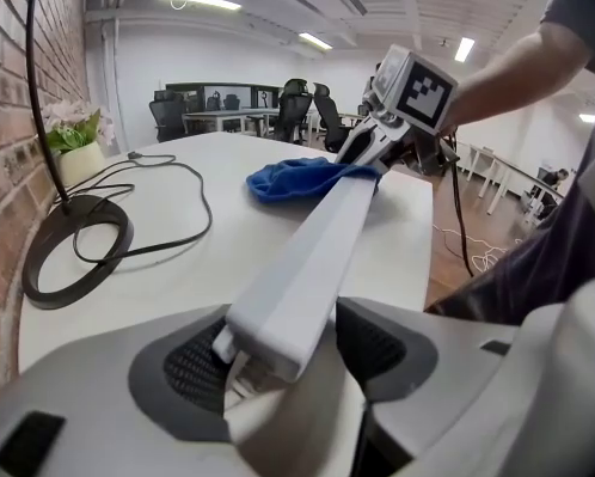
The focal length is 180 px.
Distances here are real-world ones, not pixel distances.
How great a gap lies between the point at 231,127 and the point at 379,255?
396.2 cm

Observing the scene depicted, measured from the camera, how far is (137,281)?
115 millimetres

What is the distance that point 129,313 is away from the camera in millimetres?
95

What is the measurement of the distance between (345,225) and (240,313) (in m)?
0.091

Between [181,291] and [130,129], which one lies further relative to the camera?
[130,129]

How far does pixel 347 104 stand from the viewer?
3.885m

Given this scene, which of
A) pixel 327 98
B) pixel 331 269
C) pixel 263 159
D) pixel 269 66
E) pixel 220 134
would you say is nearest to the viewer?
pixel 331 269

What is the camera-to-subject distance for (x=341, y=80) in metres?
3.692

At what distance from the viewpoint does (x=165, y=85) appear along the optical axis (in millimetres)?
2041

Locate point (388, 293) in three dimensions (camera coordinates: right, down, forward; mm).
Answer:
(71, 44, 135)

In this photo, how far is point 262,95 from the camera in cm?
359.4

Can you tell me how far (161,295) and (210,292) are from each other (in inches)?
1.50

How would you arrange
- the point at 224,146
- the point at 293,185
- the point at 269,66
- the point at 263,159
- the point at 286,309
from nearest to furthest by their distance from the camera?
the point at 286,309
the point at 293,185
the point at 263,159
the point at 224,146
the point at 269,66

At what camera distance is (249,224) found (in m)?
0.187

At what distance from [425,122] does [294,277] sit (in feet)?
0.643

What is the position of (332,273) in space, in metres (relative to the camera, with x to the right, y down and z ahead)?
(0.021, 0.020, 0.106)

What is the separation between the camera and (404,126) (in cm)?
15.7

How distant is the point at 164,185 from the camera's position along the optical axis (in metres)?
0.240

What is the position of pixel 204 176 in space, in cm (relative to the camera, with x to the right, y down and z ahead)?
(-16.1, -10.6, 27.7)

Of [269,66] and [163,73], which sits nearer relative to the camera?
[163,73]

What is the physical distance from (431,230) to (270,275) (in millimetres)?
214

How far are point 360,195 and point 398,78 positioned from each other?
125 mm
